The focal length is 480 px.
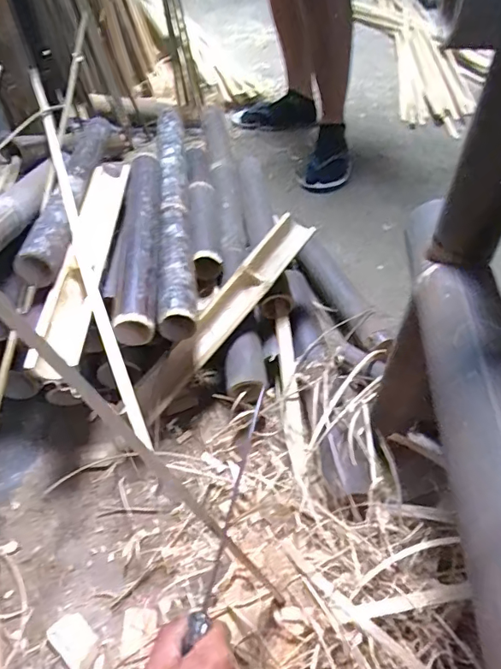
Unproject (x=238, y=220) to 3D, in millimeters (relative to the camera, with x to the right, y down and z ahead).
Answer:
(-24, -240, 1016)

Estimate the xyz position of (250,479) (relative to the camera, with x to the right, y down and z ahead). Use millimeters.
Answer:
(-1, 216, 721)

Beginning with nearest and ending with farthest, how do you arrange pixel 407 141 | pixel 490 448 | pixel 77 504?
pixel 490 448 → pixel 77 504 → pixel 407 141

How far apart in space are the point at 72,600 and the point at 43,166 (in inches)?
28.72

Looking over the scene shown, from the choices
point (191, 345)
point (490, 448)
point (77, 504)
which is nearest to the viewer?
point (490, 448)

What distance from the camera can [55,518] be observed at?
0.69 m

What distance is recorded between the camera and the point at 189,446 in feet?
2.54

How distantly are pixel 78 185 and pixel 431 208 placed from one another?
0.62 m

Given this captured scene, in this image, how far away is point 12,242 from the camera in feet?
2.33

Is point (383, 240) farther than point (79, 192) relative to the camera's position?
Yes

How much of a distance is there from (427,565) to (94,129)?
3.335 ft

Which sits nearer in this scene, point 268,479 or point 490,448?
point 490,448

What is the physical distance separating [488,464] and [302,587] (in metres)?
0.34

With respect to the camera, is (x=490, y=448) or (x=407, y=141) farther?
(x=407, y=141)

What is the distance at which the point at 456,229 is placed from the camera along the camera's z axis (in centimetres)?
47.7

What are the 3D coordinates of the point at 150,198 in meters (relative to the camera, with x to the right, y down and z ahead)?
(-0.184, -0.250, 0.885)

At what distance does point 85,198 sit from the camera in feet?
2.85

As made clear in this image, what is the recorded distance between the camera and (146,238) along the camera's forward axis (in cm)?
80.8

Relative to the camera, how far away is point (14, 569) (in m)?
0.64

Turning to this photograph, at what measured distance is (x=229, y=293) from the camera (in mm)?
824

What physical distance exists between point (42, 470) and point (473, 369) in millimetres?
634

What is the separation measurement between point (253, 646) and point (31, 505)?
1.201ft

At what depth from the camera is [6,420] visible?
0.76 m
